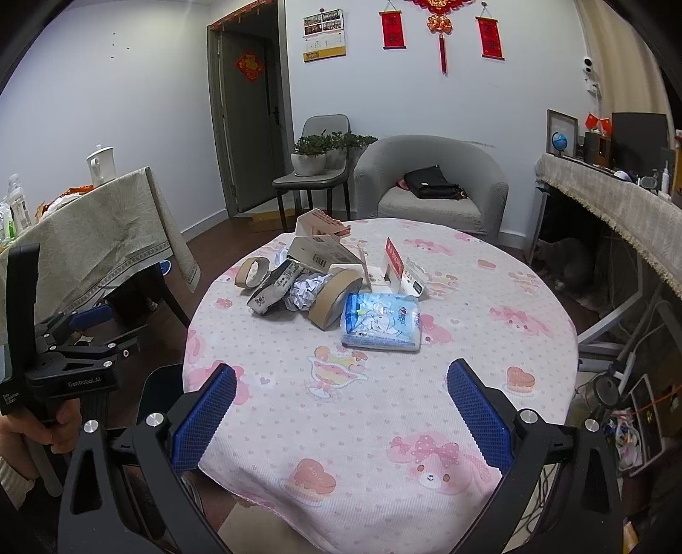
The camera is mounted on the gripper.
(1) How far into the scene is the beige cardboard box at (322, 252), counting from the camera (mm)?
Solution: Approximately 291 mm
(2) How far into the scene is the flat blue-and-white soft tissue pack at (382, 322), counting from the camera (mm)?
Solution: Approximately 240 mm
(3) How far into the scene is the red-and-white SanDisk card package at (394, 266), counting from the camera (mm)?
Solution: Approximately 294 mm
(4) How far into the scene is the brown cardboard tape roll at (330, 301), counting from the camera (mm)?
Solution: Approximately 256 mm
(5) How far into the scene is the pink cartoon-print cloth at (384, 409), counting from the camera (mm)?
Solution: Approximately 186 mm
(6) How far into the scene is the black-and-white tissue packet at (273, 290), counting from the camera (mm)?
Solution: Approximately 262 mm
